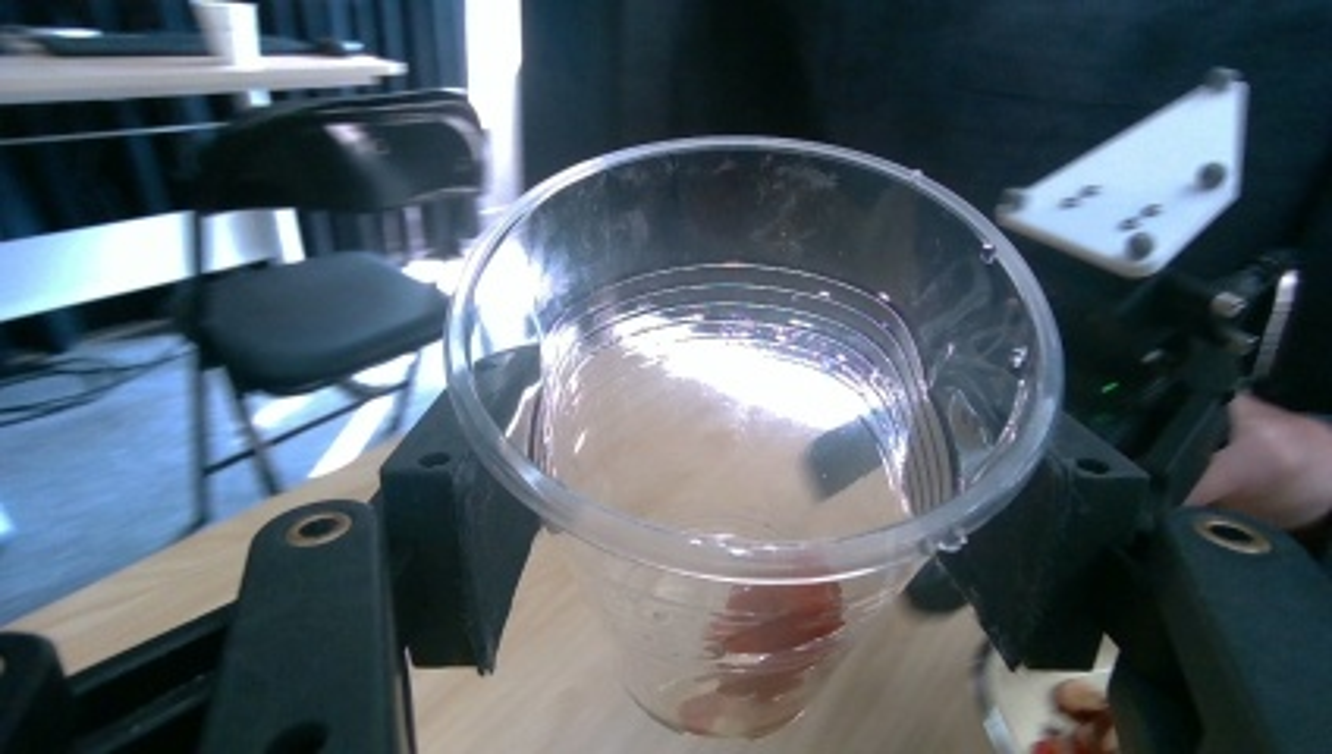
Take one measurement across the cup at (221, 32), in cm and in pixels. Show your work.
Actual size ≈ 9.0 cm
Endpoints: (202, 32), (256, 32)
Apparent size = 256 − 202 = 54 px
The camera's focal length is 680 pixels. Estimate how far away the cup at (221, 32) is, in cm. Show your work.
Distance = focal length × actual size / apparent size = 680 × 9.0 / 54 = 113.3 cm
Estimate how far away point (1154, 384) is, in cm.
21.6
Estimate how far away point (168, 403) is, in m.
1.57
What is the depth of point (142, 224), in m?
1.48
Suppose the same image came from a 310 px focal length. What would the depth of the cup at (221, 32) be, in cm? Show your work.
Distance = focal length × actual size / apparent size = 310 × 9.0 / 54 = 51.7 cm
